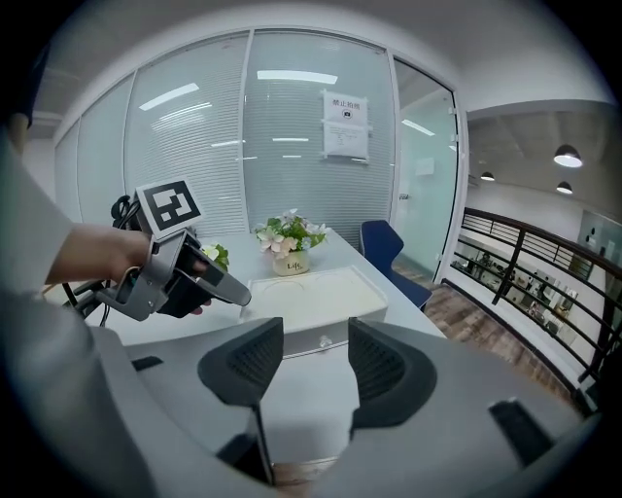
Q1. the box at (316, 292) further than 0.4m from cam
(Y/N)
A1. N.

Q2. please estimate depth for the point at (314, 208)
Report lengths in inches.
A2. 39.2

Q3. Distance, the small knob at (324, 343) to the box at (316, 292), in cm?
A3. 9.4

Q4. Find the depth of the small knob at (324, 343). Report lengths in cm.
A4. 21.2

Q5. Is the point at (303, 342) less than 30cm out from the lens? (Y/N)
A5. Y.

